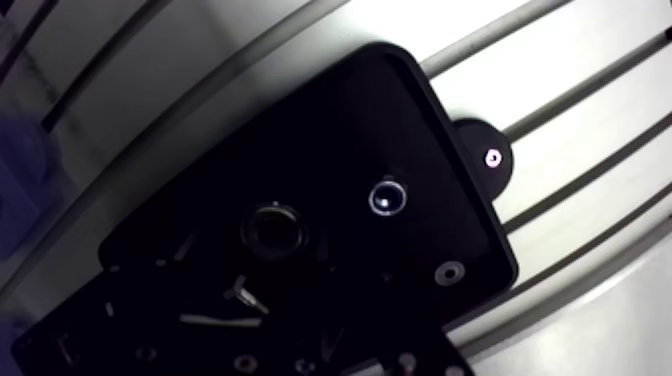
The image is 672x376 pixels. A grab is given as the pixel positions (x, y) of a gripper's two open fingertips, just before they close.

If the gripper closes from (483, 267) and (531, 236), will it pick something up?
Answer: No

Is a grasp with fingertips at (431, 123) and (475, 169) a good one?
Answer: No

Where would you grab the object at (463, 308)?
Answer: [[424, 165], [483, 129]]

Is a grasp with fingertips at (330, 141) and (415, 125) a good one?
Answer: No

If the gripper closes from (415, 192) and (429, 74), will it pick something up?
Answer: No

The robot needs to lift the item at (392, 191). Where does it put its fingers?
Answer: [[346, 197], [426, 179]]

